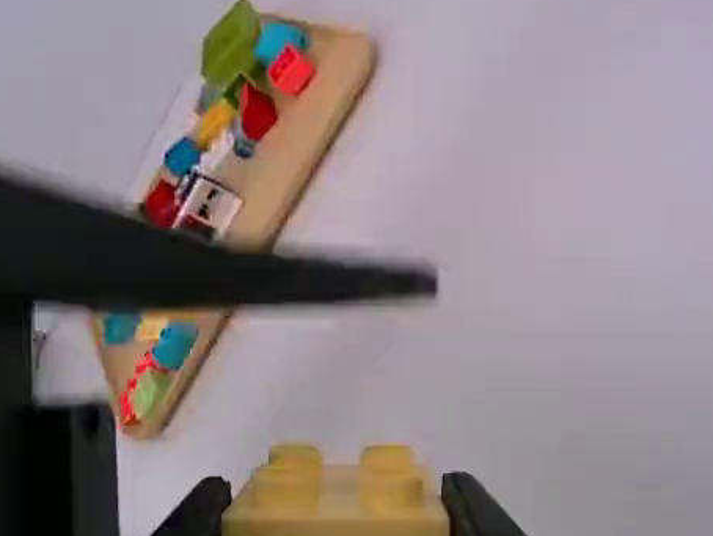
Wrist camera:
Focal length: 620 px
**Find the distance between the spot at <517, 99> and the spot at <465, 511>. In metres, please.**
0.309 metres

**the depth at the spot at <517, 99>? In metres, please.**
0.350 metres

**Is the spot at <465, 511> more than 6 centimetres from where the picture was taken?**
yes

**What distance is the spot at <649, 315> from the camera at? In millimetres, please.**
253 millimetres

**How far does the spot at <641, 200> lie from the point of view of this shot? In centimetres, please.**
27.5 centimetres

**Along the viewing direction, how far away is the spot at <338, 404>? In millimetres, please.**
360 millimetres

